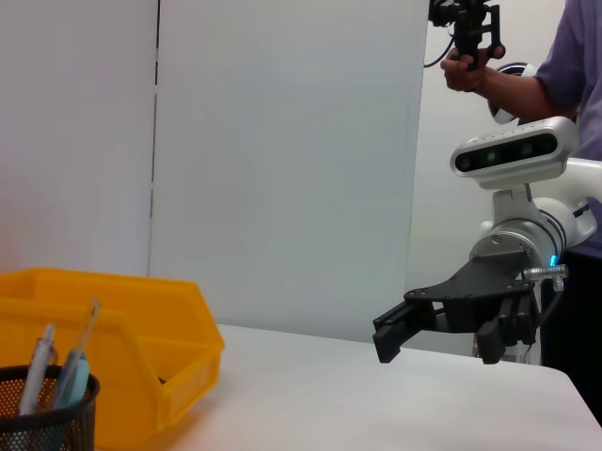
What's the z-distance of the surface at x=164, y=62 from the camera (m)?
approx. 0.856 m

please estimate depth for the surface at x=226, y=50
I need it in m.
approx. 0.841 m

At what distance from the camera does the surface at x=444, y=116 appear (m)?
approx. 2.452 m

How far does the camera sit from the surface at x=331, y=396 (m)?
approx. 0.616 m

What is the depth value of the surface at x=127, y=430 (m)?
approx. 0.455 m

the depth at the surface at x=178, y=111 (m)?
approx. 0.861 m

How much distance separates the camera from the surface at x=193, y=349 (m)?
approx. 0.567 m

